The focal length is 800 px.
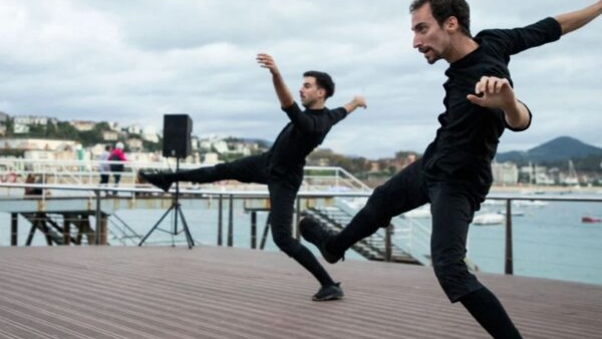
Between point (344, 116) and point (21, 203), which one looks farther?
point (21, 203)

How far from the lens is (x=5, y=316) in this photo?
4.23 meters

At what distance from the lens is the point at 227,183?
69.7 ft

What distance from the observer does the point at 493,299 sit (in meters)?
2.81

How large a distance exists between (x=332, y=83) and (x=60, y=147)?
27189 millimetres

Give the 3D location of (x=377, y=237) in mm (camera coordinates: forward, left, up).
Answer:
(16189, -1558, -1376)

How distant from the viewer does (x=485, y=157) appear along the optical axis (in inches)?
117

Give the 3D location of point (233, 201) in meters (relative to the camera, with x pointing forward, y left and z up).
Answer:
(11.09, 0.94, -0.44)

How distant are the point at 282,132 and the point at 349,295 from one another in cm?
126

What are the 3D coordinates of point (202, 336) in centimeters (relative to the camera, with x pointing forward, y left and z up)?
(382, 48, -80)

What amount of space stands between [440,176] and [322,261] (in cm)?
680

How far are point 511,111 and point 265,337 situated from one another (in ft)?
5.87

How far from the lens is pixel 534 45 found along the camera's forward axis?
128 inches

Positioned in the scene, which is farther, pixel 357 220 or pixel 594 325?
pixel 594 325

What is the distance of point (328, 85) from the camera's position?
18.0 ft

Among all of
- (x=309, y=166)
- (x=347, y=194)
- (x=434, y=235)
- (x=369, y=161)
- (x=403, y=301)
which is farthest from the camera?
(x=309, y=166)

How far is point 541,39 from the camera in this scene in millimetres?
3255

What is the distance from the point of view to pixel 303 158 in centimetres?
555

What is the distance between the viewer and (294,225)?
417 inches

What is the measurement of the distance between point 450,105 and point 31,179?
782 inches

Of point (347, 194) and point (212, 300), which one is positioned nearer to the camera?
point (212, 300)

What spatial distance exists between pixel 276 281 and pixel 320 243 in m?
2.66

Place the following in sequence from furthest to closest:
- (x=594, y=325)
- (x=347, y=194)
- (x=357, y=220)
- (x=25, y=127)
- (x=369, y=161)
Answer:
(x=25, y=127) → (x=369, y=161) → (x=347, y=194) → (x=594, y=325) → (x=357, y=220)
